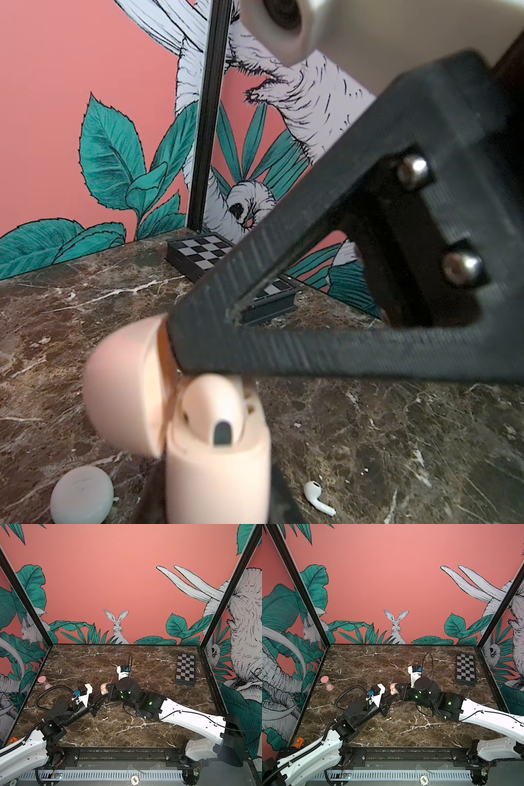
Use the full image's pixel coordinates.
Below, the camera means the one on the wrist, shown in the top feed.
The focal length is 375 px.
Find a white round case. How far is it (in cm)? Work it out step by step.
Location: (82, 500)
Opposite edges: (58, 480), (104, 520)
Size in the image = sqrt((104 - 58)^2 + (520 - 480)^2) = 61 px
Actual size ≈ 5.0 cm
Distance = focal length * actual size / size in the image = 375 * 5.0 / 61 = 30.7 cm
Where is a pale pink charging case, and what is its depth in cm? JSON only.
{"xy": [219, 493], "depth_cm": 6.5}
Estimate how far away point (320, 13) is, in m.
0.112
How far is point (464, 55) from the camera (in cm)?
7.9
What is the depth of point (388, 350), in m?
0.075
